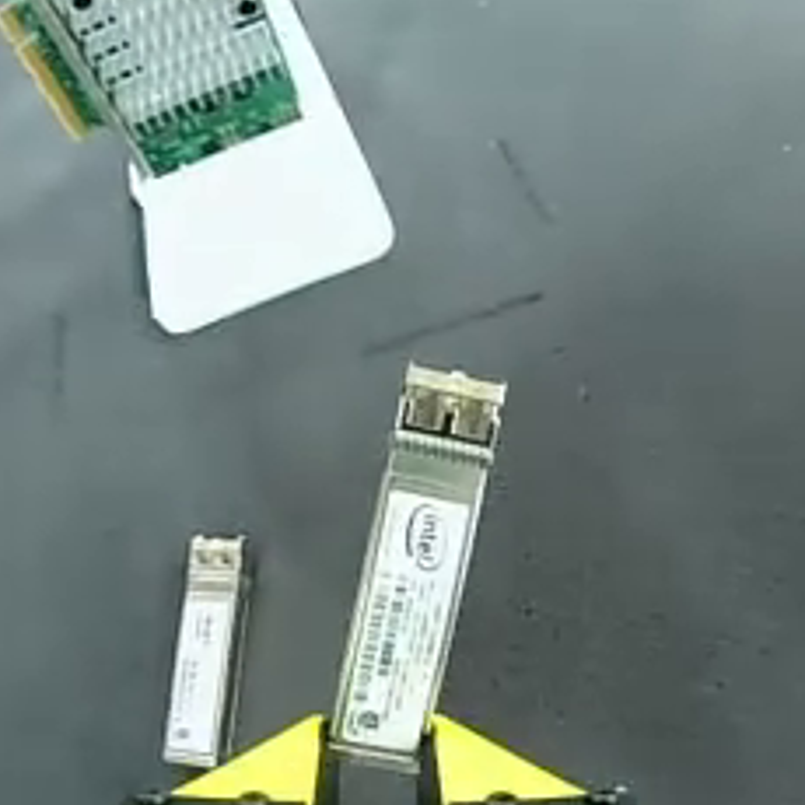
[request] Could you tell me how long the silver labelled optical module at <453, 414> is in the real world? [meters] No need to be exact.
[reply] Around 0.06 m, longest side.
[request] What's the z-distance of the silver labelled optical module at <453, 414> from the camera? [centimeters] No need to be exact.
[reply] Around 10 cm.
